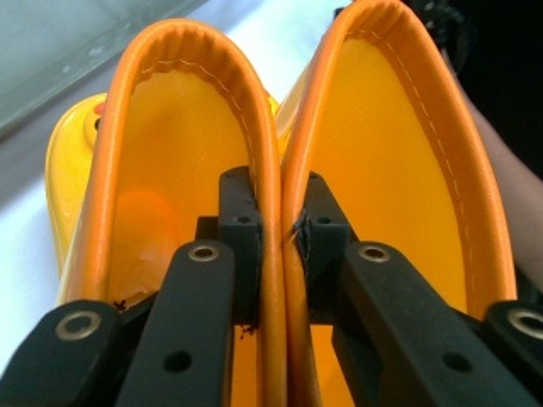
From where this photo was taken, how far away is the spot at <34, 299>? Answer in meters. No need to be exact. 0.26 m
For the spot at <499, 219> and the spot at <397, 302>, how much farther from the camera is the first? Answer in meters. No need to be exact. 0.10 m
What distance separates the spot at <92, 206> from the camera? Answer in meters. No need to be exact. 0.08 m
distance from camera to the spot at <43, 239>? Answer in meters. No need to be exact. 0.28 m
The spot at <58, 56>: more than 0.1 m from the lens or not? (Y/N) Y
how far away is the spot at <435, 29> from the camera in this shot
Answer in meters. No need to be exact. 0.41 m
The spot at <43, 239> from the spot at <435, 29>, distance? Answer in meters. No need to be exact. 0.44 m
